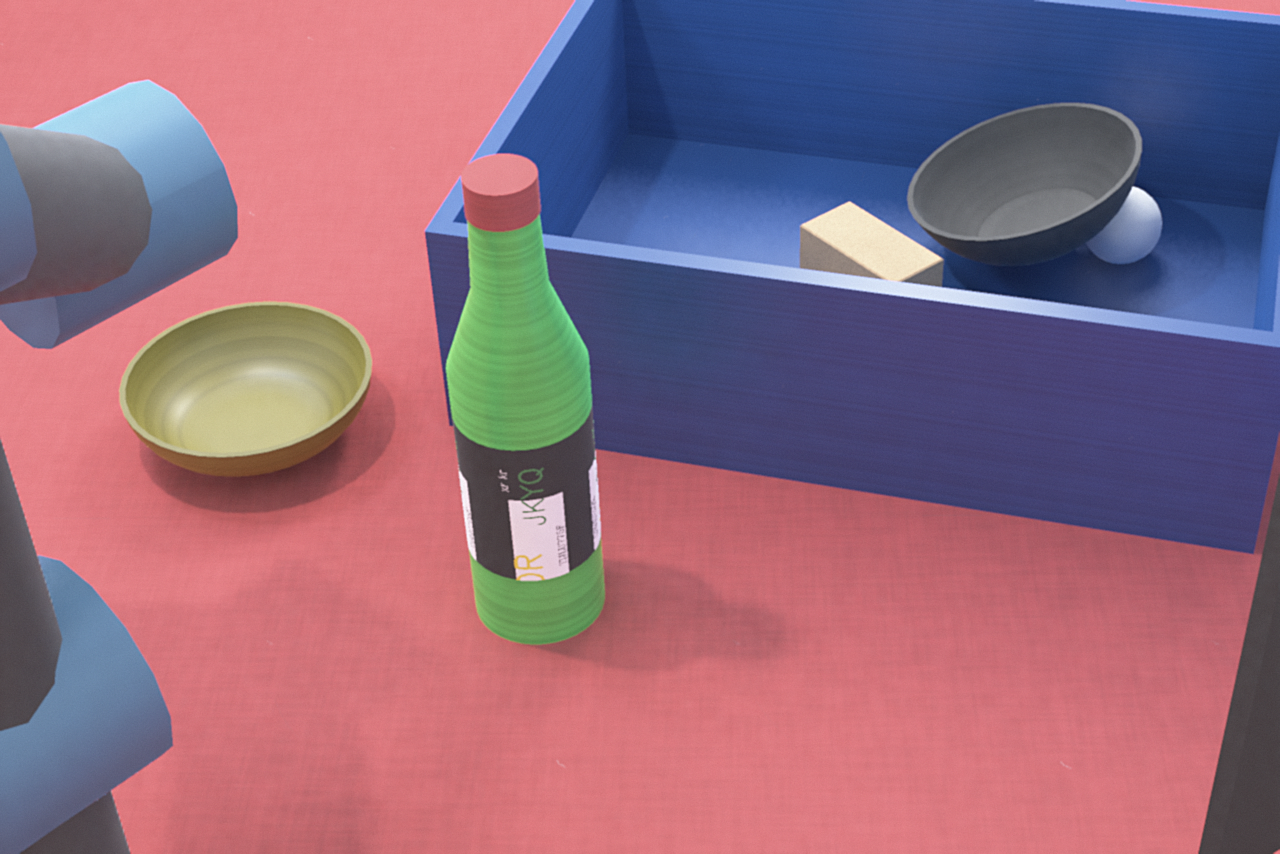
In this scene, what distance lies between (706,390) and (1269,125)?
0.38 metres

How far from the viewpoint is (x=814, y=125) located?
1.21 metres

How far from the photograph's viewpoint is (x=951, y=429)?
3.105ft

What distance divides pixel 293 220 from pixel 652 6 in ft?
0.81

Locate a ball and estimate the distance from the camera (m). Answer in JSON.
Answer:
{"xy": [1129, 231], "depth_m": 1.091}

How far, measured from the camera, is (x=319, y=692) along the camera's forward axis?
0.90m

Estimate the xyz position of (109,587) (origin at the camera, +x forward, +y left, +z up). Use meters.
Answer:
(0.955, 0.250, -0.076)

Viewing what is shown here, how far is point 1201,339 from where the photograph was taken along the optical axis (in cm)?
87.6

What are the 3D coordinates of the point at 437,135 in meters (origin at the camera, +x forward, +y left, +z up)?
(1.259, 0.126, 0.181)

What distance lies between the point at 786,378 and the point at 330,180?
0.39 metres

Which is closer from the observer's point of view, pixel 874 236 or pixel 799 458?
pixel 799 458

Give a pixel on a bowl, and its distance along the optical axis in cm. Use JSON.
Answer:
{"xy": [1027, 183], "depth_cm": 113.2}

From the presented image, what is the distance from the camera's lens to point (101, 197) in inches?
27.37

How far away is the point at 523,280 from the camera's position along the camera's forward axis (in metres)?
0.81

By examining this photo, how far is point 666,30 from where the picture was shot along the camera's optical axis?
119.3cm

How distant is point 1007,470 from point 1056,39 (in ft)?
0.98

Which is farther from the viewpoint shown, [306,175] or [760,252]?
[306,175]

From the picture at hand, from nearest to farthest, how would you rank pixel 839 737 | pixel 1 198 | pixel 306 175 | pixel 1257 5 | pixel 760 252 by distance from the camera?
pixel 1 198 → pixel 839 737 → pixel 760 252 → pixel 306 175 → pixel 1257 5

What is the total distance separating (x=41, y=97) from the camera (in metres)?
1.31
